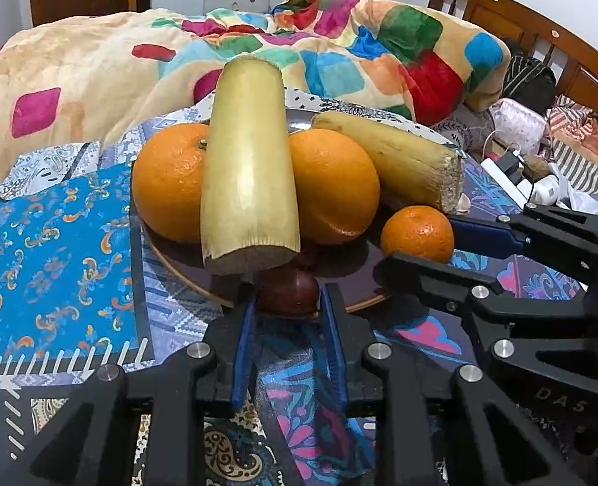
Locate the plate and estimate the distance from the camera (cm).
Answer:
(190, 268), 14.4 cm

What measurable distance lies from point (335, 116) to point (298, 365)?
0.491ft

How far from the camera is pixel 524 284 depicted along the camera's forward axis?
0.182 meters

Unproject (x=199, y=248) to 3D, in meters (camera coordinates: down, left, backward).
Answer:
(0.004, 0.053, -0.157)

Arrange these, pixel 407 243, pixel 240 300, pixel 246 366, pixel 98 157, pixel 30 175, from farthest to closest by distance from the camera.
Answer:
1. pixel 98 157
2. pixel 30 175
3. pixel 407 243
4. pixel 240 300
5. pixel 246 366

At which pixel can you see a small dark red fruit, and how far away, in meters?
(289, 293), 0.121 meters

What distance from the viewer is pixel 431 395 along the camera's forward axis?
6.7cm

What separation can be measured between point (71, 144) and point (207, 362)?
0.364 meters

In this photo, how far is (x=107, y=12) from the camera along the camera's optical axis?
1438mm

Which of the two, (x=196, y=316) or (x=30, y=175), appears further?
(x=30, y=175)

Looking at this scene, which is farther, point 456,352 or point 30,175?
point 30,175

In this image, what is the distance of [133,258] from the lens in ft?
0.525

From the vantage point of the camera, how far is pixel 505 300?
0.089 m

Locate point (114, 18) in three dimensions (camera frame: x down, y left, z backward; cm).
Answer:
(-59.4, 50.0, -53.6)

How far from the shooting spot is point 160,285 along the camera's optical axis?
15.3 cm

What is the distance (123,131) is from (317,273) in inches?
12.94

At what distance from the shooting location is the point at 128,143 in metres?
0.313

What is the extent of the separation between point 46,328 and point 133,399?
113 millimetres

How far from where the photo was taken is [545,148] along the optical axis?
70.8 centimetres

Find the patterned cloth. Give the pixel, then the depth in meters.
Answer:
(32, 263), 0.141 meters
